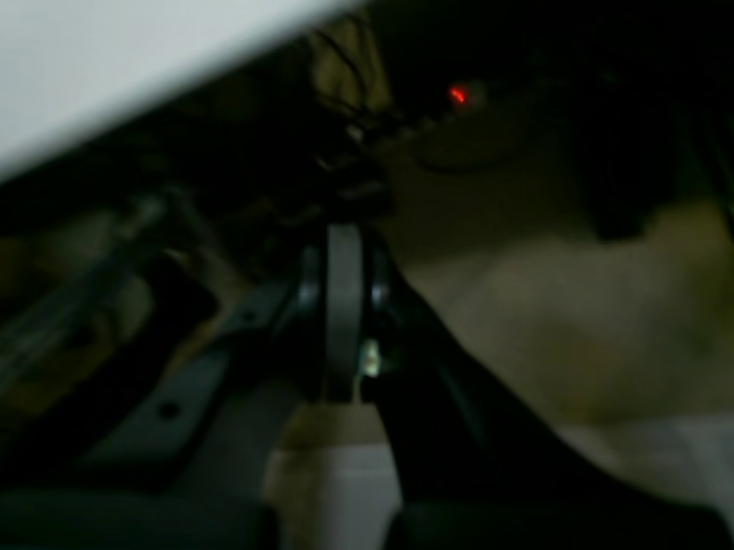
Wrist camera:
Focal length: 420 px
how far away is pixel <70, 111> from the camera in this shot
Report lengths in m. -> around 0.117 m
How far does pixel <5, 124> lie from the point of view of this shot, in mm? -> around 123 mm
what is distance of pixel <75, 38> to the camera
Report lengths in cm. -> around 10.6 cm
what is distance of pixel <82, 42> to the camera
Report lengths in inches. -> around 4.2 in
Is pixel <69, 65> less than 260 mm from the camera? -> yep
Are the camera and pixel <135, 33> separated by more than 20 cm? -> nope
